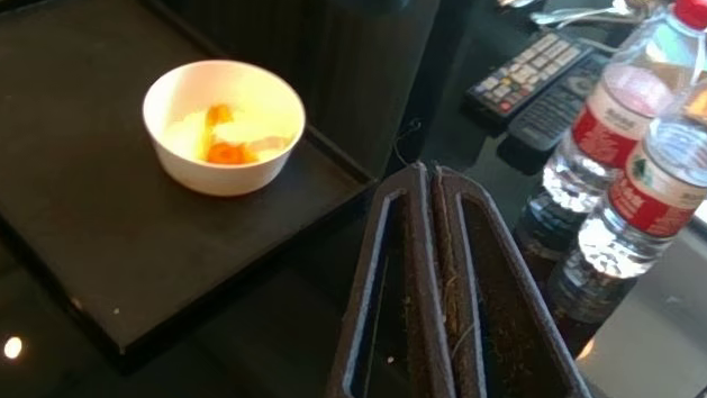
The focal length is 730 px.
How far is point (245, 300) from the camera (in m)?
0.512
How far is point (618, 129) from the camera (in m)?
0.578
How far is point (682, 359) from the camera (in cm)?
57.5
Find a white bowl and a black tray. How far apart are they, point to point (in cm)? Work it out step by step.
White bowl: at (204, 84), depth ≈ 59.6 cm
Black tray: at (8, 81), depth ≈ 59.1 cm
Gap in the image plane ≈ 16.1 cm
Depth gap = 59.6 − 59.1 = 0.5 cm
Total distance = √(gap in the image plane² + depth gap²) = √(16.1² + 0.5²) = 16.1 cm
